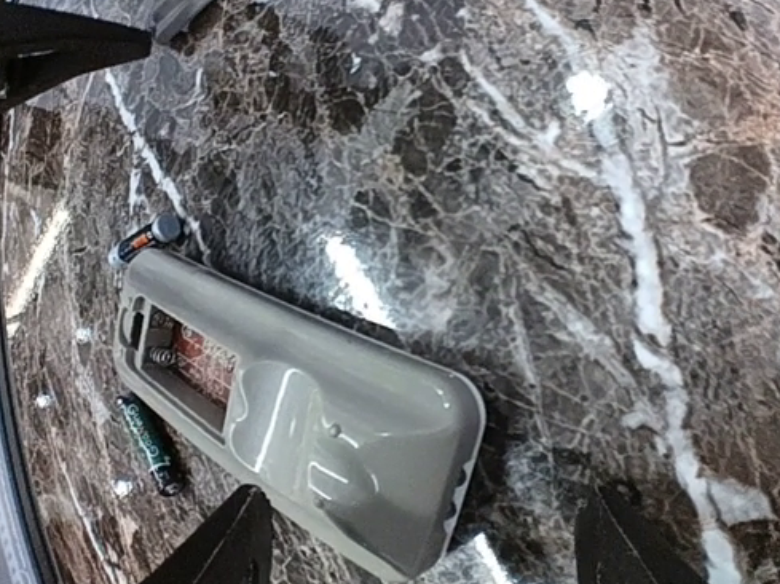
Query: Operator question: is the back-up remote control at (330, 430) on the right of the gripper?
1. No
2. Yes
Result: 1. No
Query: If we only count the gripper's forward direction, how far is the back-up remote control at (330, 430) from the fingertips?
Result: 0.015 m.
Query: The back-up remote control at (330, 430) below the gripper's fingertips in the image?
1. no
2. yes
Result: 1. no
